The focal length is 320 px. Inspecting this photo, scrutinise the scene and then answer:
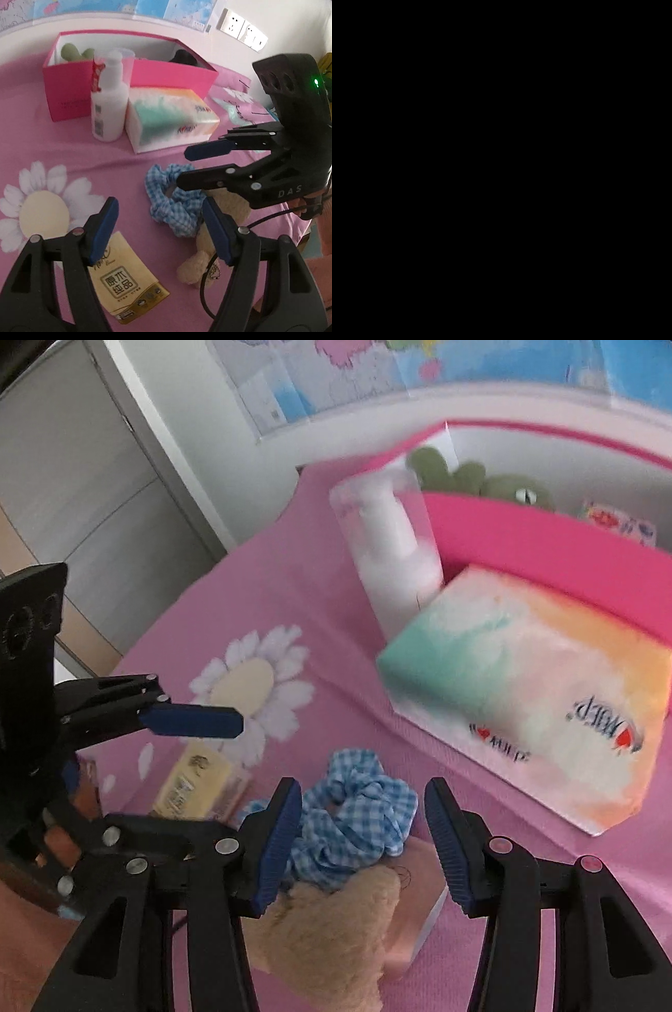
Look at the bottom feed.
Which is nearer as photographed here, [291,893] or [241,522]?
[291,893]

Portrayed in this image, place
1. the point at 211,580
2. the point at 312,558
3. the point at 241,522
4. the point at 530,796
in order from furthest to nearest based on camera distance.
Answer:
the point at 241,522 → the point at 211,580 → the point at 312,558 → the point at 530,796

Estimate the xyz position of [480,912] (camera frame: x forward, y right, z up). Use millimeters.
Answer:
(56, 35, -58)

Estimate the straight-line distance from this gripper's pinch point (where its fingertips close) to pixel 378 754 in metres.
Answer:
0.05

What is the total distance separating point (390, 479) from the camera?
128 mm

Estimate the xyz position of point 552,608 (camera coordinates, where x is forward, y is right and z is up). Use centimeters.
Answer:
(11.8, 9.7, 3.3)

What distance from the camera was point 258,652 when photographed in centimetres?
27.1

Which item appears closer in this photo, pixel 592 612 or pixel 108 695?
pixel 592 612

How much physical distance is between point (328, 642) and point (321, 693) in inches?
1.64

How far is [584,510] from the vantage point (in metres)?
0.18

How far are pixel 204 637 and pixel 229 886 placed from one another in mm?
310

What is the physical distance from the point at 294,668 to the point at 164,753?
14.0 centimetres

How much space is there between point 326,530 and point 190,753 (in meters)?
0.32

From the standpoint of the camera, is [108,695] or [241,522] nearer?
[108,695]

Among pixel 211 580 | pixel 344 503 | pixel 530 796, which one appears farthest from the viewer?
pixel 211 580

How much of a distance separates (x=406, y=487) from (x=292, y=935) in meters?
0.19

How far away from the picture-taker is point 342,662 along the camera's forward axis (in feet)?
0.70

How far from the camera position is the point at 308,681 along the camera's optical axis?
8.87 inches

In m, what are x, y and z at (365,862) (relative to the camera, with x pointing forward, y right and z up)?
(0.110, 0.011, -0.073)

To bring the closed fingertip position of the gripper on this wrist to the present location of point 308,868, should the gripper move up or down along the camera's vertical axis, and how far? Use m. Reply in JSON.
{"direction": "down", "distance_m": 0.033}

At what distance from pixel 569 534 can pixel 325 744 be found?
173 millimetres

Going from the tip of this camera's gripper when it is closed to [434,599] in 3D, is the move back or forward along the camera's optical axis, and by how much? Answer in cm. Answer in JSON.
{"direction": "forward", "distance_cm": 2.6}

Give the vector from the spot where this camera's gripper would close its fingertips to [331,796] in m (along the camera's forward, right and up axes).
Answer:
(0.018, -0.015, -0.009)

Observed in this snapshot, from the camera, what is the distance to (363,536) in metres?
0.14

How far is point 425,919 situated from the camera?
0.308 feet

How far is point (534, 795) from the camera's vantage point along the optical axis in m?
0.11

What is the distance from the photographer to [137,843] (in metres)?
0.09
